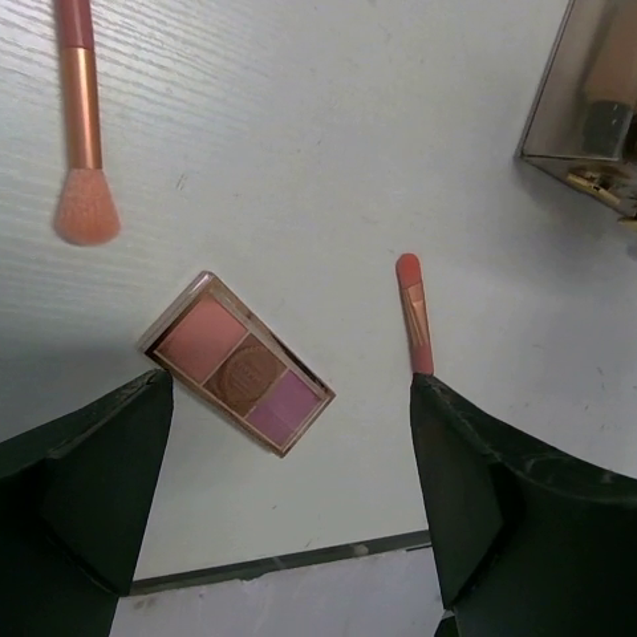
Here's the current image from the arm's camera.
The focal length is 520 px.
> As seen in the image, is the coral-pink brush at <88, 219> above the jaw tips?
yes
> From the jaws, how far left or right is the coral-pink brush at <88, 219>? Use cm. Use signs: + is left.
7.7
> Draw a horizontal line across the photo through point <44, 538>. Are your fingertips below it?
no
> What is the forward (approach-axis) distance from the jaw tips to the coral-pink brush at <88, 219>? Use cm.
7.1
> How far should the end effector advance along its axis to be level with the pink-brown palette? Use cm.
6.4
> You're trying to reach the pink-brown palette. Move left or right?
left
